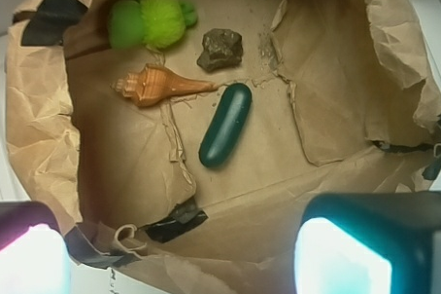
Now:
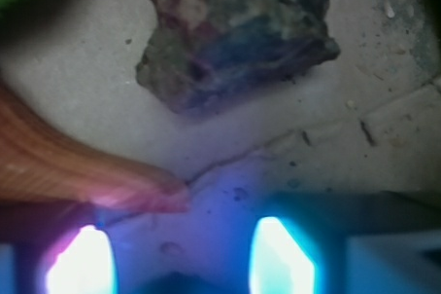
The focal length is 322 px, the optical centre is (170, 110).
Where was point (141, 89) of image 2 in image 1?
[197, 65]
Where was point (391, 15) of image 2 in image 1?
[263, 54]
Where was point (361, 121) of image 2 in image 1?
[252, 80]
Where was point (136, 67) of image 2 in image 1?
[197, 60]
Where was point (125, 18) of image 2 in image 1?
[195, 48]
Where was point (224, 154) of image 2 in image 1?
[215, 83]
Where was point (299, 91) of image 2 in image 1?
[236, 71]
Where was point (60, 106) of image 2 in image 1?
[177, 67]
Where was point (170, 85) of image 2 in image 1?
[204, 62]
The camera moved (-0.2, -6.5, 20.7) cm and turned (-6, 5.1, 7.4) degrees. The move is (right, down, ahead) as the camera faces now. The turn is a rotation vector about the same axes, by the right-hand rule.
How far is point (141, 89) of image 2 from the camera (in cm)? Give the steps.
In image 1: (197, 65)
Lens distortion: small
With the camera's turn undone = (197, 65) rotated by (6, -5.1, -7.4) degrees = (160, 29)
Disparity in y = 29 − 89 = -60 px
Pixels from centre = 29 − 110 = -81 px
Depth = (focal length × move down − pixels from centre × move ahead) / disparity = (322 × (-6.5) − (-81) × 20.7) / (-60) = (-2093 − (-1676.7)) / (-60) = -416.3 / (-60) = 6.9 cm
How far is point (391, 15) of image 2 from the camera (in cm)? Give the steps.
In image 1: (263, 54)
Lens distortion: too large to triangulate
Depth ≈ 6.9 cm
